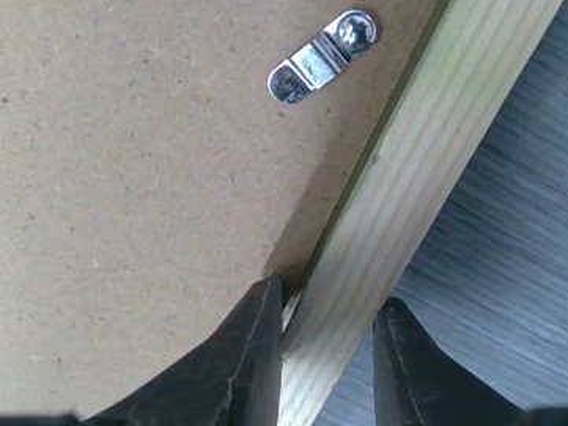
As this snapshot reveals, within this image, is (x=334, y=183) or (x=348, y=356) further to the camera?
(x=334, y=183)

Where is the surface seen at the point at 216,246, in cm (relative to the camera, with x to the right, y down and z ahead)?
(-1.5, 0.7, 15.4)

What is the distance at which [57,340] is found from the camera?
0.177 meters

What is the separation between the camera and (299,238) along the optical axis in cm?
14.8

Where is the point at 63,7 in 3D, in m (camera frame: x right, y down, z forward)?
(-0.043, -0.040, 0.137)

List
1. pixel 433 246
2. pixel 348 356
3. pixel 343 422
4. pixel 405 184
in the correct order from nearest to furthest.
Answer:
pixel 343 422, pixel 348 356, pixel 405 184, pixel 433 246

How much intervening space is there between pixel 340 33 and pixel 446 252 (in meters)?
0.053

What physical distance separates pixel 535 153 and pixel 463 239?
0.080ft

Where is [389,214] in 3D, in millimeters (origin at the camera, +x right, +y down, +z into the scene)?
(20, 0, 127)

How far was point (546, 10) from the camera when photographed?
0.109 metres

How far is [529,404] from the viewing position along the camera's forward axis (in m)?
0.159

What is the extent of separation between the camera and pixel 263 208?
0.483 feet

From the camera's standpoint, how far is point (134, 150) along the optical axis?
14.8 centimetres

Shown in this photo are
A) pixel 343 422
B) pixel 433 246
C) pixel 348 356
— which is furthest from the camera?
pixel 433 246

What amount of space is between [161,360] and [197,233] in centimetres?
3.9

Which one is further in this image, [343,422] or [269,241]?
[269,241]

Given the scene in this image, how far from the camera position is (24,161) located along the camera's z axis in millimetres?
155

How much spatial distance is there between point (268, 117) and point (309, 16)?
0.022 meters

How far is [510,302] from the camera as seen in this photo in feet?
0.488

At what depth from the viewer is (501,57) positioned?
113 mm

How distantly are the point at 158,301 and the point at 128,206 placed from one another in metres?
0.025

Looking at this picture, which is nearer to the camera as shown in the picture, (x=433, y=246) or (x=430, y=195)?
(x=430, y=195)
